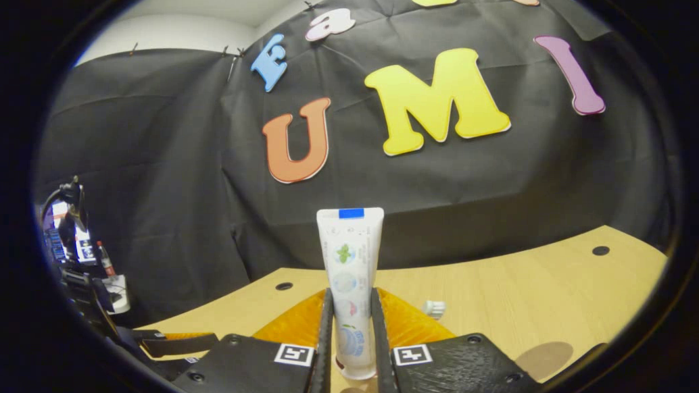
Depth of the toothpaste at (351, 261) from the viewer? Measure in mm.
=> I'd say 119 mm.
Would the spot at pixel (350, 232) be farther from the viewpoint than the spot at pixel (276, 163)?
=> No
How far away from the viewer does the spot at pixel (408, 60) sit? Measure in mm.
=> The spot at pixel (408, 60) sits about 525 mm away.
Compute the depth of the spot at pixel (255, 98) in camera coordinates. Measure in mm.
=> 907 mm or so.
